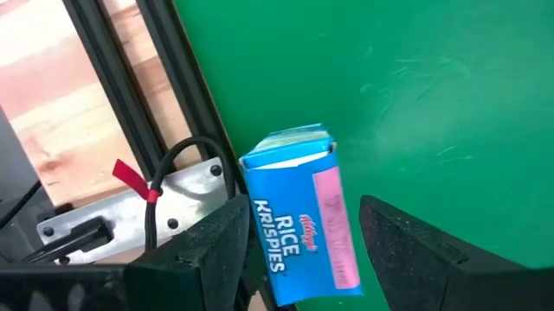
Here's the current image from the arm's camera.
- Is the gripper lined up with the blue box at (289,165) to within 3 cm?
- yes
